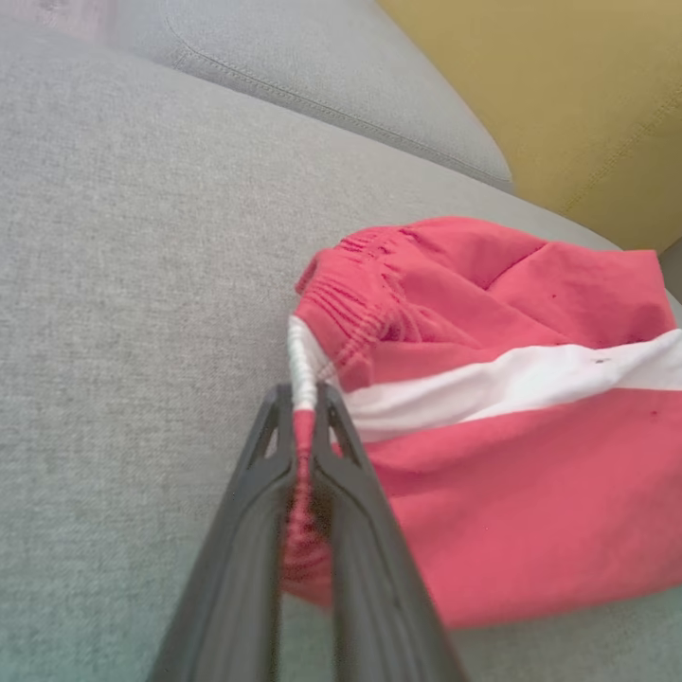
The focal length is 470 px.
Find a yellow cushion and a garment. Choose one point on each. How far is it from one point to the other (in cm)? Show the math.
Yellow cushion: pixel (593, 103), depth ≈ 65.2 cm
Garment: pixel (527, 455), depth ≈ 15.0 cm
Gap across the image ≈ 53.3 cm
Depth gap = 65.2 - 15.0 = 50.2 cm
Distance = √(gap across the image² + depth gap²) = √(53.3² + 50.2²) = 73.2 cm
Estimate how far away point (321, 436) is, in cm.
9.1
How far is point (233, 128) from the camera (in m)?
0.272
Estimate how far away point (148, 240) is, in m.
0.178
